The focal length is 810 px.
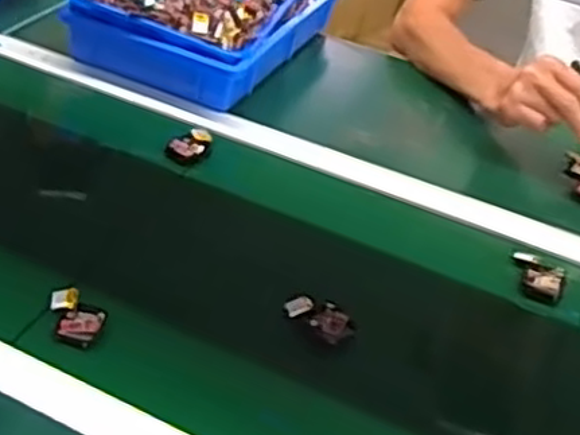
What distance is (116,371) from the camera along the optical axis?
623 millimetres

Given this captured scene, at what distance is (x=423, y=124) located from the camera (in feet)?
3.43

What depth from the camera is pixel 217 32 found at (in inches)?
36.83

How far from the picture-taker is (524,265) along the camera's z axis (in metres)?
0.81

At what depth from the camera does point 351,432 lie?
63.1 cm

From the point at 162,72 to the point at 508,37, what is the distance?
18.95 inches

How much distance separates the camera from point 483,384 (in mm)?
1274

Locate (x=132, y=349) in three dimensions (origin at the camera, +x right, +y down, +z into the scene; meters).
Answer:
(-0.129, 0.107, 0.643)

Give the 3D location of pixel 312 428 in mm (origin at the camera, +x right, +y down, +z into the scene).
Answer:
(16, 165, 629)

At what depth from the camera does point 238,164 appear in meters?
0.87

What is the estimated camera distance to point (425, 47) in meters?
1.09

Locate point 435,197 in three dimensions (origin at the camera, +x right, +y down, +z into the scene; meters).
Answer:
(0.145, -0.018, 0.893)

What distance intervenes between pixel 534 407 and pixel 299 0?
678 mm

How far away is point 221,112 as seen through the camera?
3.108 ft
